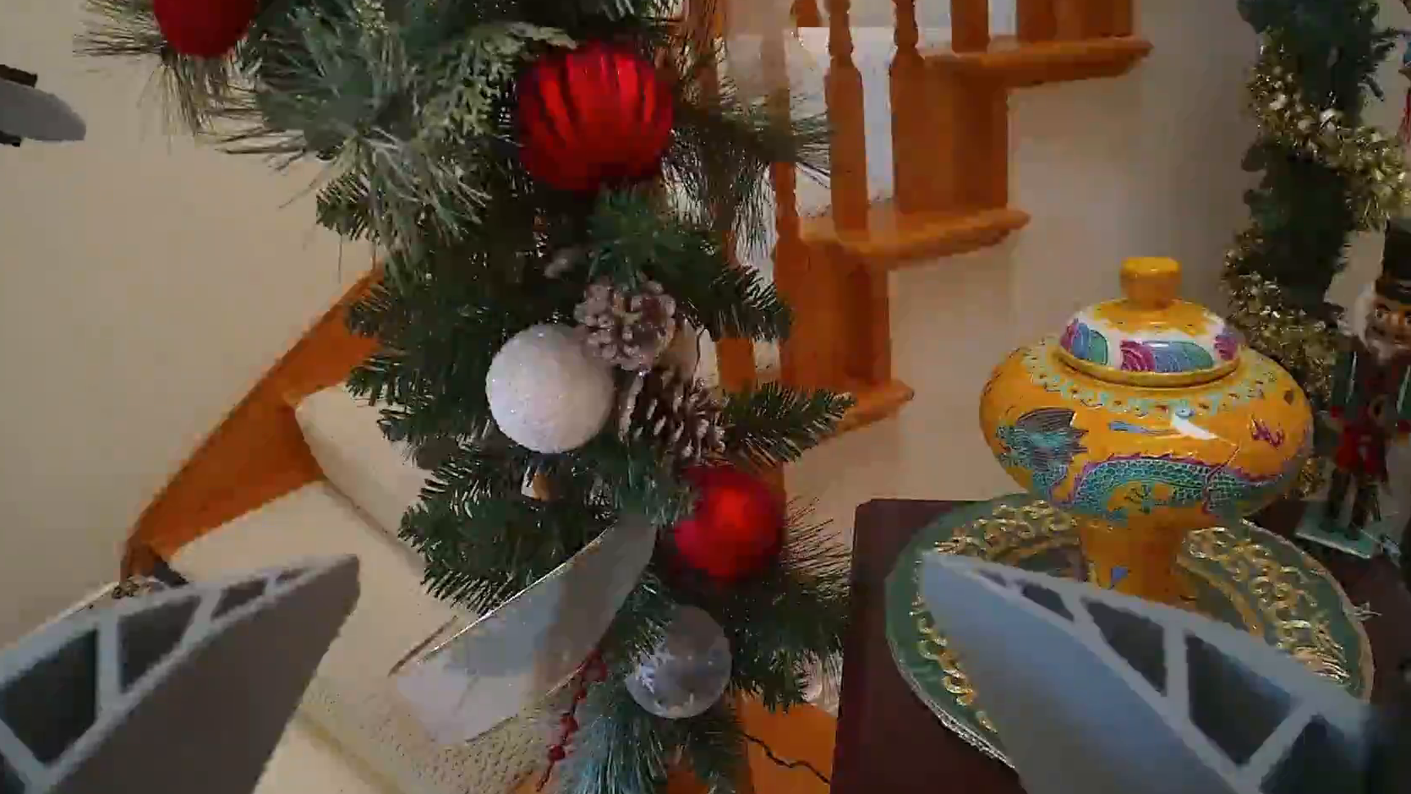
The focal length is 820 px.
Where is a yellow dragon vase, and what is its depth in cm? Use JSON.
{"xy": [1146, 424], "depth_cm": 32.5}
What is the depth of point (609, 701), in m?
0.576
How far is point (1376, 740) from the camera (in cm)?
5.2
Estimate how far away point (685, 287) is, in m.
0.410
